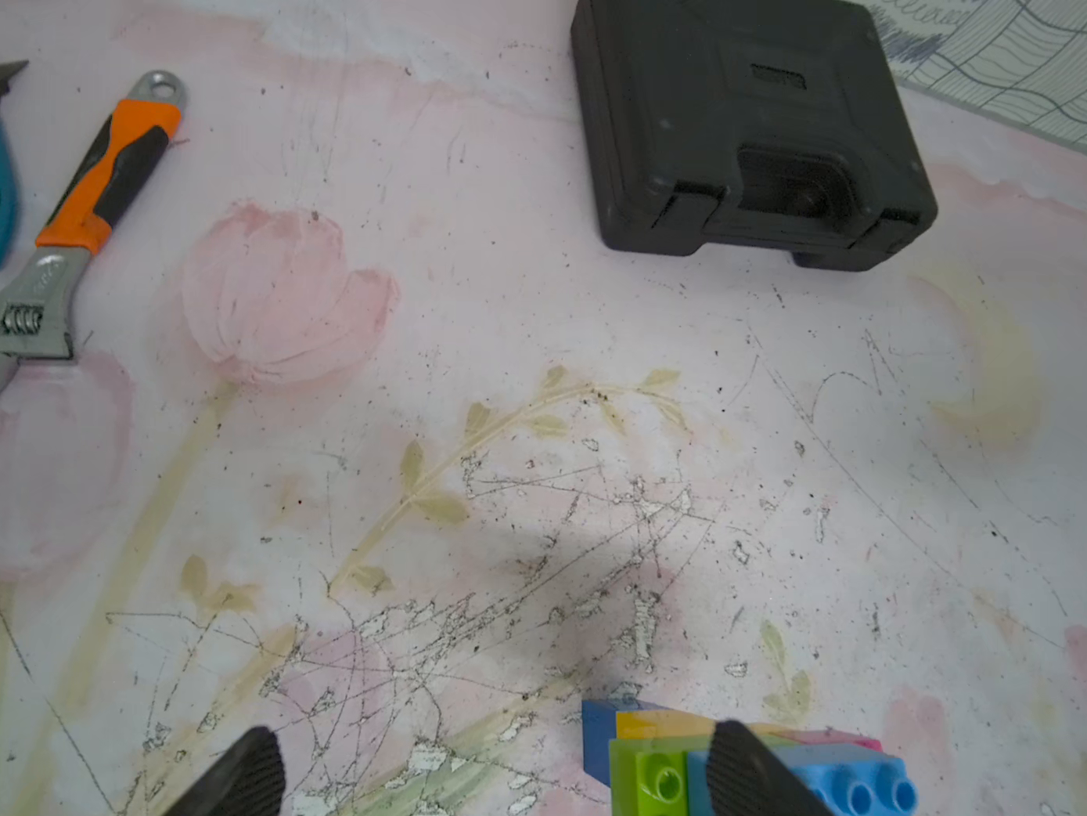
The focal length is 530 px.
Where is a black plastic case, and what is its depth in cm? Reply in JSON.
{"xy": [749, 139], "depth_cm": 32.7}
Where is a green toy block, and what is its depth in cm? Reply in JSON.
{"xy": [649, 768], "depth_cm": 16.1}
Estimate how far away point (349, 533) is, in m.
0.27
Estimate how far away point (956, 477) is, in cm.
38.5
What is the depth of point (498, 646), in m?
0.27
